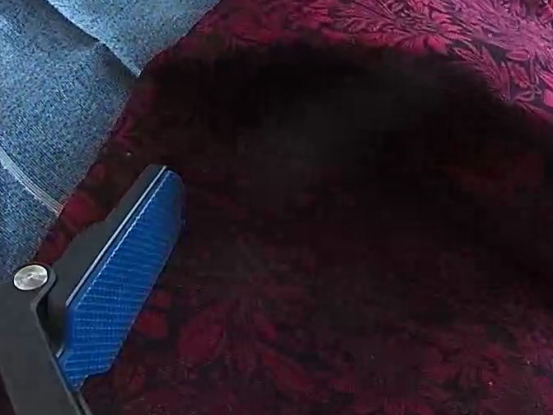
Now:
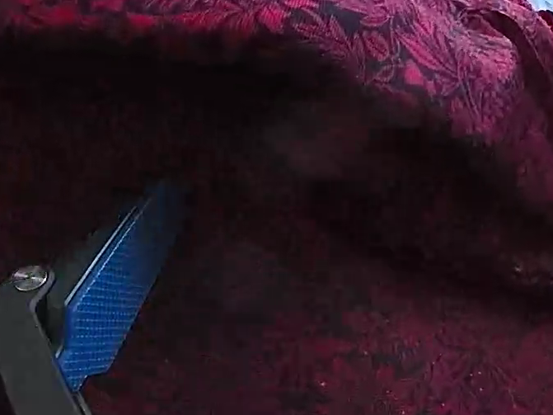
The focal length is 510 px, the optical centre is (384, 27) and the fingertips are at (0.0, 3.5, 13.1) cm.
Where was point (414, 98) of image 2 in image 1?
out of view
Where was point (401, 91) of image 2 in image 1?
[541, 110]
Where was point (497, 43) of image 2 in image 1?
out of view
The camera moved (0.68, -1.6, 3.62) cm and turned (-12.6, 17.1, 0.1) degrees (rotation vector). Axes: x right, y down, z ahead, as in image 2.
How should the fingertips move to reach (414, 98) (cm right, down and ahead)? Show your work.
Match in image 1: out of view, so can't triangulate
Depth ≈ 13.6 cm
Right of the camera = (x - centre x) * depth / focal length = (414 - 384) * 13.6 / 510 = 0.8 cm
Down from the camera = (y - centre y) * depth / focal length = (98 - 27) * 13.6 / 510 = 1.9 cm
From the fingertips = (right, down, depth) - fingertips = (0.8, 1.9, 13.6) - (0.0, 3.5, 13.1) = (0.8, -1.6, 0.5) cm
If I closed now, would that point be between the fingertips? maybe
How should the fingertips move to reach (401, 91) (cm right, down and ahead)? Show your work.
Match in image 1: (541, 110)
Lens distortion: too large to triangulate
Depth ≈ 13.4 cm
Right of the camera = (x - centre x) * depth / focal length = (401 - 384) * 13.4 / 510 = 0.4 cm
Down from the camera = (y - centre y) * depth / focal length = (91 - 27) * 13.4 / 510 = 1.7 cm
From the fingertips = (right, down, depth) - fingertips = (0.4, 1.7, 13.4) - (0.0, 3.5, 13.1) = (0.4, -1.8, 0.3) cm
If I closed now, would that point be between the fingertips? maybe
